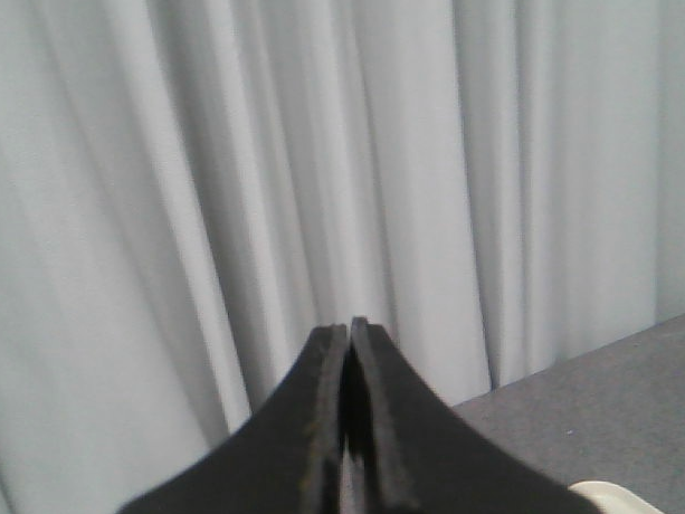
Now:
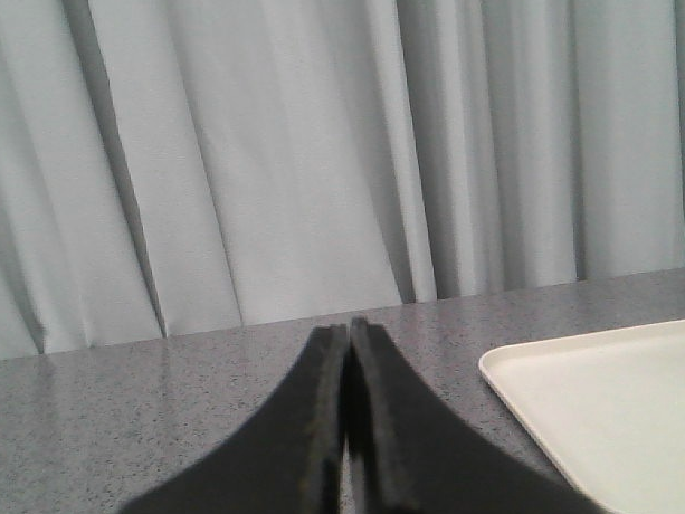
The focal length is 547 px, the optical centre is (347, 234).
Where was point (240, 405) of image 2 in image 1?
out of view
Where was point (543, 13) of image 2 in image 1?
[346, 178]
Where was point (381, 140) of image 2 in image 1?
[190, 318]
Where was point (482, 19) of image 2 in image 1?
[286, 177]
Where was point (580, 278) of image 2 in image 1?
hidden
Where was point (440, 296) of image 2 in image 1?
hidden
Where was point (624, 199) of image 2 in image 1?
[436, 335]
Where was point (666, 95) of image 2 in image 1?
[463, 241]
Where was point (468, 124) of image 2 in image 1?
[283, 290]
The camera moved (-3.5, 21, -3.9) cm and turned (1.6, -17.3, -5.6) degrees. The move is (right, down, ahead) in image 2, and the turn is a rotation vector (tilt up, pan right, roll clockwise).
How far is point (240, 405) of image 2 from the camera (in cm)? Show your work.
Match in image 1: out of view, so can't triangulate
Depth by eye ~ 43.9 cm
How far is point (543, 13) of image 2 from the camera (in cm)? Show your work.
Match in image 1: (346, 178)
Lens distortion: small
With the camera's turn undone = (346, 178) rotated by (-1.6, 17.3, 5.6) degrees = (521, 200)
Shift in y = 200 - 13 = 187 px
Pixels from centre = 200 - 234 = -34 px
Depth = (focal length * move down - pixels from centre * move ahead) / shift = (547 * 21 - (-34) * (-3.9)) / 187 = (11487 - 132.6) / 187 = 11354.4 / 187 = 60.7 cm
